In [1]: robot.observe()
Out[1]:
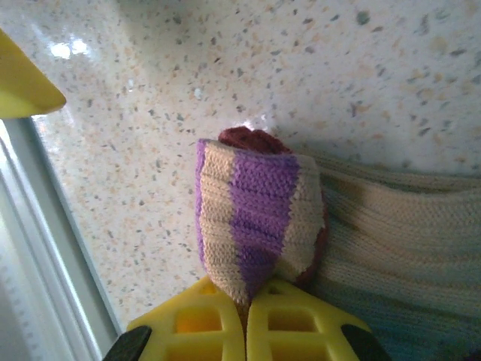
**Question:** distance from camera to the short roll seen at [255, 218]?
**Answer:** Maybe 7.2 centimetres.

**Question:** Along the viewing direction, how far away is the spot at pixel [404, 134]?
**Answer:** I'd estimate 8.0 centimetres.

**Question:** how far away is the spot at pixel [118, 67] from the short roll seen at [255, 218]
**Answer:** Somewhere around 11.1 centimetres.

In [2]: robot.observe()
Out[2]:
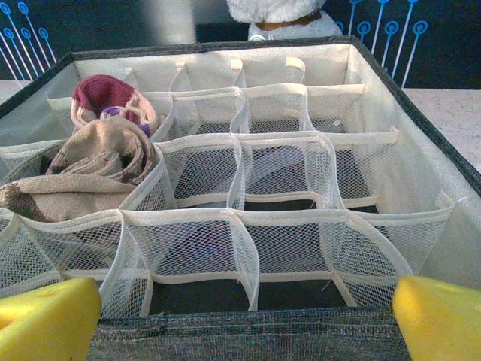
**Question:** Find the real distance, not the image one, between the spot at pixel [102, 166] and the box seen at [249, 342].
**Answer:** 14.4 centimetres or so.

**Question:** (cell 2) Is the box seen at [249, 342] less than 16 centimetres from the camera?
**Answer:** Yes

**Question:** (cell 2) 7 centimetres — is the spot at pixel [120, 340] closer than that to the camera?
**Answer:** No

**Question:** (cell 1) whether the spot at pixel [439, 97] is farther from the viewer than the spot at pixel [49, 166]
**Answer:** No

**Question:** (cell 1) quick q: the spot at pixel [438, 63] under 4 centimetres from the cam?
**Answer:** No

